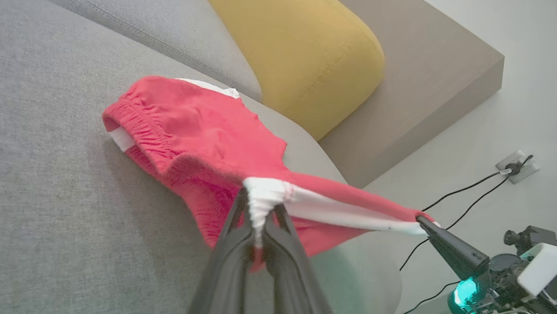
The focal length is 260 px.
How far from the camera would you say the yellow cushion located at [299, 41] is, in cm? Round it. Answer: approx. 84 centimeters
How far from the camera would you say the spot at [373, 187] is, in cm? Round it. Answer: approx. 116 centimeters
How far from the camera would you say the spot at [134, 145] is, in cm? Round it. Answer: approx. 19 centimeters
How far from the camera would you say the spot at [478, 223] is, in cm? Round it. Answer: approx. 93 centimeters
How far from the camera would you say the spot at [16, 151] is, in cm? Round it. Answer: approx. 14 centimeters
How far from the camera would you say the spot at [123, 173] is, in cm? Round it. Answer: approx. 18 centimeters
